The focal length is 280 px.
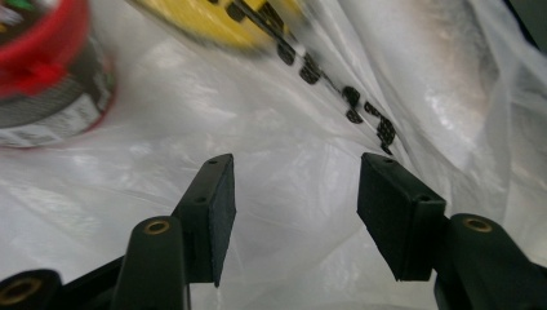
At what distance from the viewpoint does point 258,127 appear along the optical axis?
0.171 metres

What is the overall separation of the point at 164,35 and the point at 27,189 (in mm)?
102

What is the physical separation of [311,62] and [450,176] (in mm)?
148

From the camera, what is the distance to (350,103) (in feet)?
0.659

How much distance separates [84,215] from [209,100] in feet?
0.278

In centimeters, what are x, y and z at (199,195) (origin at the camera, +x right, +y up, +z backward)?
(-1.9, -1.1, -7.3)

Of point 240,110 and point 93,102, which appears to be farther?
point 240,110

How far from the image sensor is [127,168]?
0.451 ft

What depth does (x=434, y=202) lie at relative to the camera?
0.067 metres

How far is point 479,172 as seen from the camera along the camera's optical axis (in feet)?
0.759

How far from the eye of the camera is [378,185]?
85 millimetres

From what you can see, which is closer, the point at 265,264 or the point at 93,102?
the point at 93,102

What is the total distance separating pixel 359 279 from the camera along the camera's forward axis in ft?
0.579

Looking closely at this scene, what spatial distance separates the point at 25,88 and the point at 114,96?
0.064 m

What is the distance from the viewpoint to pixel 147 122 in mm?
146

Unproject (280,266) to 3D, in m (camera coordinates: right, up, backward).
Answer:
(0.004, -0.063, -0.159)

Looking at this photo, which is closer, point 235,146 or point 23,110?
point 23,110

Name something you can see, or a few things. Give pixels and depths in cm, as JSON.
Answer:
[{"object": "bag", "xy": [290, 116], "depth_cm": 18.1}, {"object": "red-lidded can", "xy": [45, 71], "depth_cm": 7.6}]
